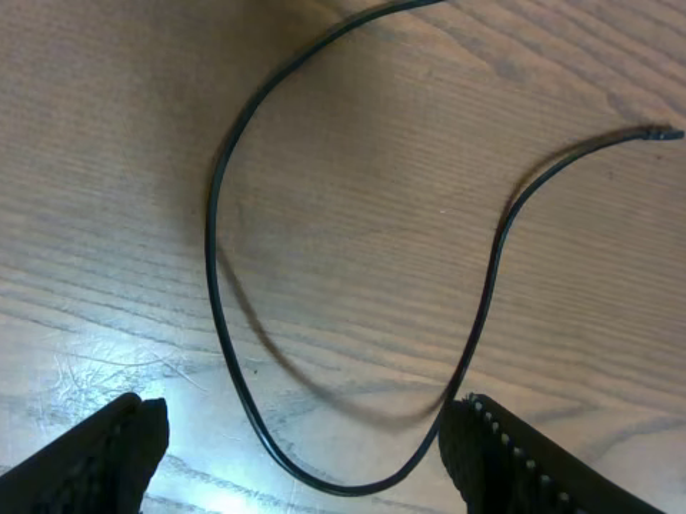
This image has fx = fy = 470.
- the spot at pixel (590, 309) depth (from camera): 304 mm.
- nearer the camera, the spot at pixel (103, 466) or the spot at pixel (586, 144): The spot at pixel (103, 466).
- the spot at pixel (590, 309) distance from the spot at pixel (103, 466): 302 mm.
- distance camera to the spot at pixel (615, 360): 313 mm.
